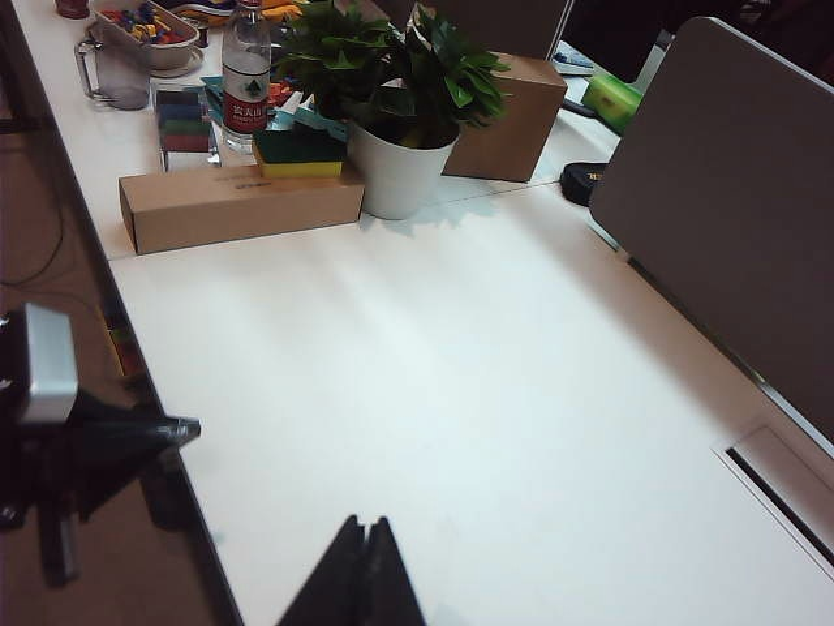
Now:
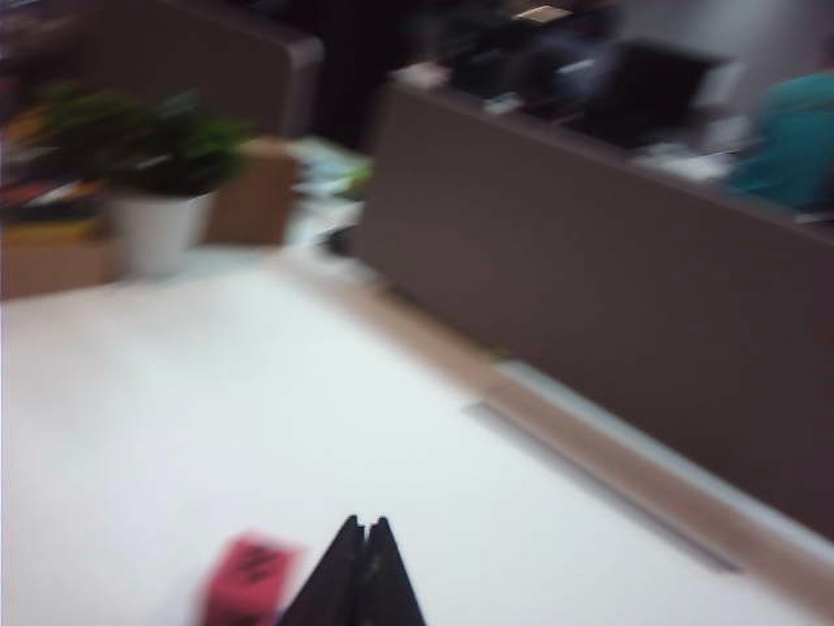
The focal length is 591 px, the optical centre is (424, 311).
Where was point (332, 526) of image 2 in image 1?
[553, 590]
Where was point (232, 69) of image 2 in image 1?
out of view
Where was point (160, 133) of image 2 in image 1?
[420, 66]
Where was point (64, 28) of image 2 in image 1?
out of view
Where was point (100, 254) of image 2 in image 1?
[341, 193]
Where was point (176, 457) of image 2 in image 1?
[405, 466]
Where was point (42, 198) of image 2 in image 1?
[288, 112]
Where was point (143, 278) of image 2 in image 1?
[376, 214]
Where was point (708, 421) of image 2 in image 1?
out of view
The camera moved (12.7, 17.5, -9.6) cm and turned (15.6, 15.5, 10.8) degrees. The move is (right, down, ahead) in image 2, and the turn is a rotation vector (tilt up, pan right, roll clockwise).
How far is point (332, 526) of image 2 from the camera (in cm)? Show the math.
Same point in image 1: (553, 590)
Lens distortion: small
With the camera's turn undone = (553, 590) rotated by (-15.6, -15.5, -10.8) degrees = (473, 785)
Shift in y = 785 − 526 = 259 px
Pixels from centre = 785 − 311 = 474 px
Depth = (focal length × move down − pixels from centre × move ahead) / shift = (591 × 17.5 − 474 × (-9.6)) / 259 = (10342.5 − (-4550.4)) / 259 = 14892.9 / 259 = 57.5 cm
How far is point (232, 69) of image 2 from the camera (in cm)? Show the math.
Same point in image 1: out of view, so can't triangulate
Estimated depth ≈ 109.1 cm
